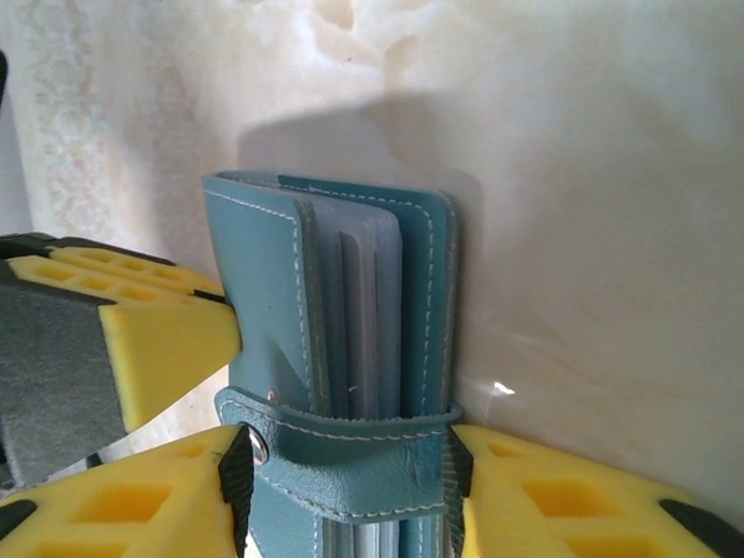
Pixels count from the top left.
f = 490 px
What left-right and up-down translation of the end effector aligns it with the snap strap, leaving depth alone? Right by 0.1 cm, then down by 0.4 cm.
